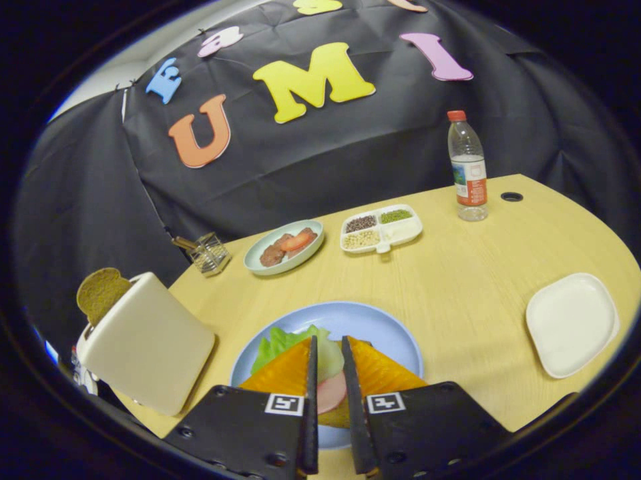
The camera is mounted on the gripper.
direct distance the surface at [451, 235]–the surface at [310, 264]	11 in
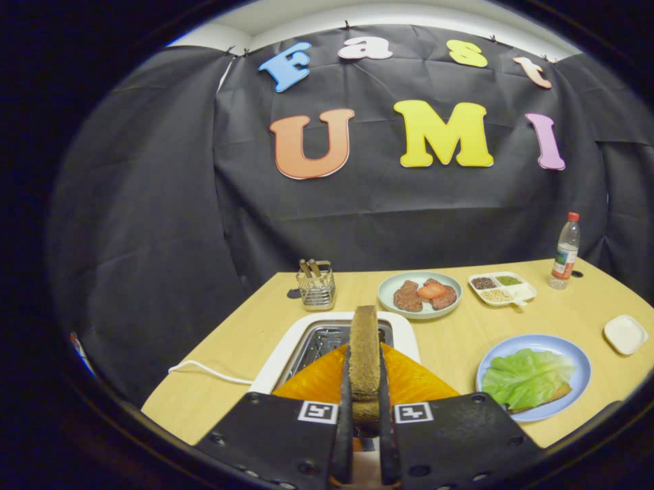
direct distance the surface at [469, 105]–the surface at [469, 182]	15 in
